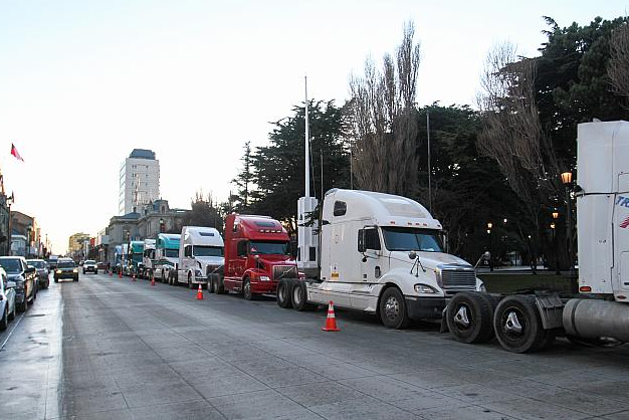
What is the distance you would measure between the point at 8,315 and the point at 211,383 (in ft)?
29.9

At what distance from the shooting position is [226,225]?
83.5ft

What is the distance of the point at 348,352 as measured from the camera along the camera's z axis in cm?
995

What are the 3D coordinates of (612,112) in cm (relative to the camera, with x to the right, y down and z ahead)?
(1176, -387, 2173)

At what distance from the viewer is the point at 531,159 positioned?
2441cm

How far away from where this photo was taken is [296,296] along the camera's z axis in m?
17.9

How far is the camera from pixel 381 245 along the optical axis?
45.3ft

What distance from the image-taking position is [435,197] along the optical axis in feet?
97.5

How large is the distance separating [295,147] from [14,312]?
27.7 metres

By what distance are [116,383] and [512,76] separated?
22909 millimetres

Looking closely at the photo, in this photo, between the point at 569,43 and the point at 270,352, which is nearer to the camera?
the point at 270,352

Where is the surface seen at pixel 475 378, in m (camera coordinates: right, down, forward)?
(2.30, 2.40, 7.84)

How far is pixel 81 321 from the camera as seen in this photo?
15.0 m

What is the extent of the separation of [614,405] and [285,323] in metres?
9.15

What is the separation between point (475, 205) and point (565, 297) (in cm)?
2425

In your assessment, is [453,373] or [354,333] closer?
[453,373]

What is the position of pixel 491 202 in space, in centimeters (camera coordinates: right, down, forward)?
(1129, -48, 3503)

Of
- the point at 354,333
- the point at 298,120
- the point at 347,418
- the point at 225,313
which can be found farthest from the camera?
the point at 298,120

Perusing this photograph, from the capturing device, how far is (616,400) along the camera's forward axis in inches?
261

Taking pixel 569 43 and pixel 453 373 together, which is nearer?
pixel 453 373

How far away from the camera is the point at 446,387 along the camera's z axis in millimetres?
7266

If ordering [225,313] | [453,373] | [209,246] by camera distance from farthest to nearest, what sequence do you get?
[209,246], [225,313], [453,373]

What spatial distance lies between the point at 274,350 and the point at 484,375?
3.82 m
